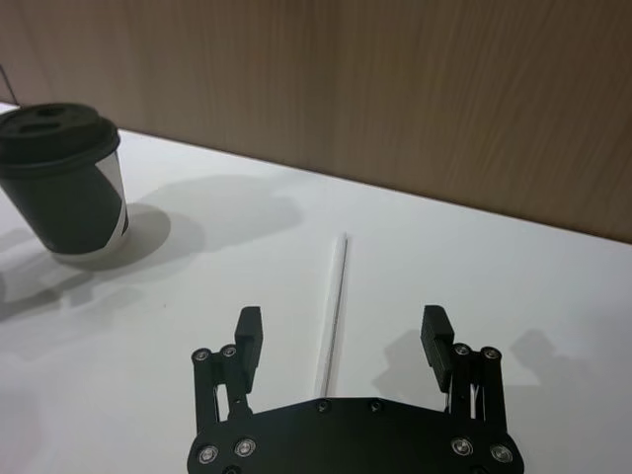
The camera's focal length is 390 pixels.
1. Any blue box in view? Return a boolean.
False
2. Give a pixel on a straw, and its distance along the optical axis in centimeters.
(336, 296), 29.7cm
